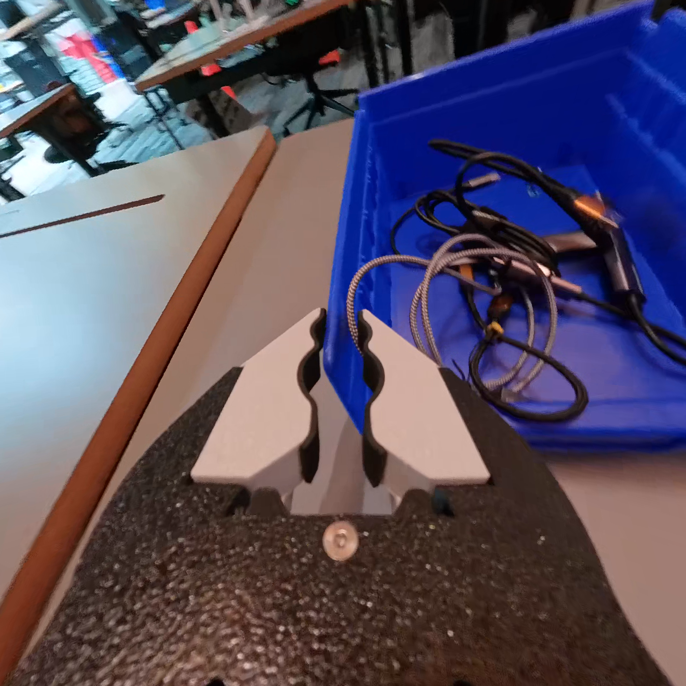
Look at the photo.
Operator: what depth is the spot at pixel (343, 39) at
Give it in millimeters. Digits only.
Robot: 1296
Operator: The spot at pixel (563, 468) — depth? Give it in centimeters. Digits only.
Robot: 16.3
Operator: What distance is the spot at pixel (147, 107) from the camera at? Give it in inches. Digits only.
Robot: 170.4
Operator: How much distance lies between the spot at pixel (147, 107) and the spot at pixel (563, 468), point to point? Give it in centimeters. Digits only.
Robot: 630.8
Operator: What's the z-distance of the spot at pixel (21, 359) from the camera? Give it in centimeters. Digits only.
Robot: 34.7
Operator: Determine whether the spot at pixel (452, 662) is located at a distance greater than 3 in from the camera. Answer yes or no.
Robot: no
